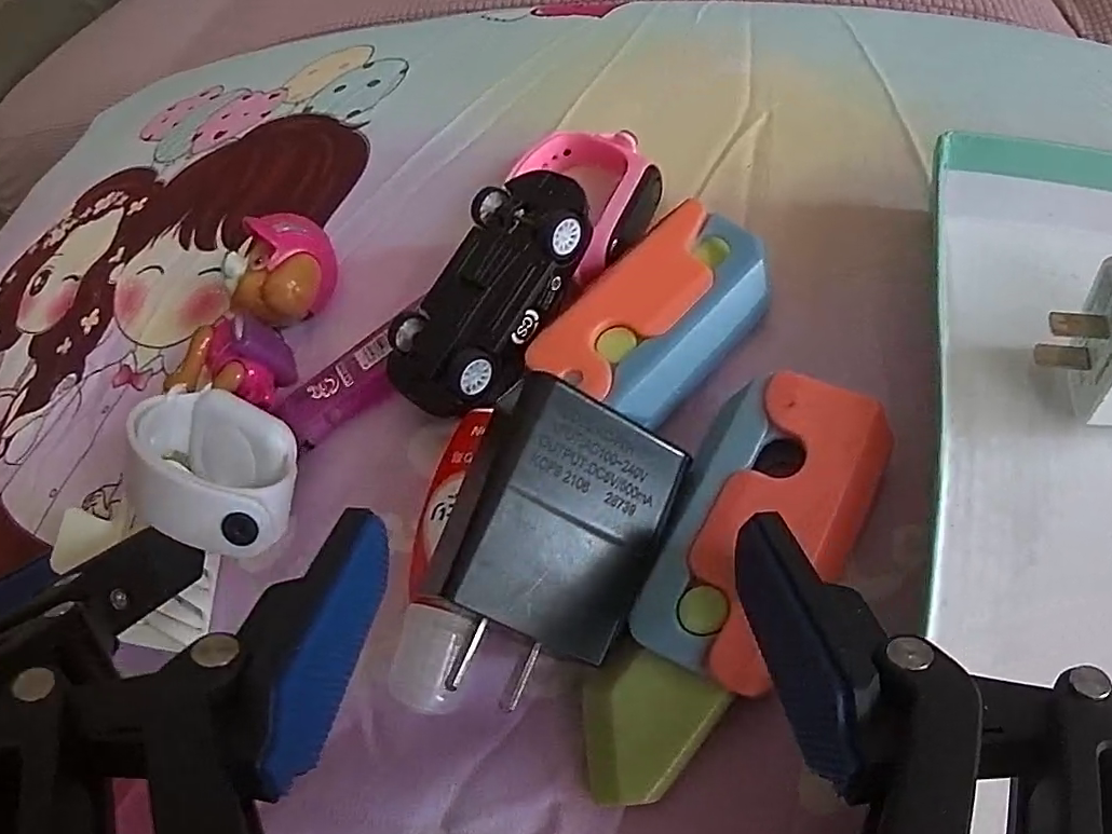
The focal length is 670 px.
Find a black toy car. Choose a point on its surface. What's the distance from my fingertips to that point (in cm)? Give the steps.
Where the fingertips would meet: pixel (560, 529), depth ~ 12.9 cm
Black toy car: pixel (456, 355), depth ~ 16.9 cm
Forward = object depth - fingertip depth = 16.9 - 12.9 = 4.0 cm
Right of the fingertips ~ -2.6 cm
Down from the fingertips ~ -3.4 cm
Straight-line distance = sqrt(forward**2 + right**2 + down**2) = sqrt(4.0**2 + (-2.6)**2 + (-3.4)**2) = 5.9 cm
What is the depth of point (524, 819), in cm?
11.7
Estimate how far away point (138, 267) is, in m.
0.275
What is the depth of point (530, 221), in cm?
18.0
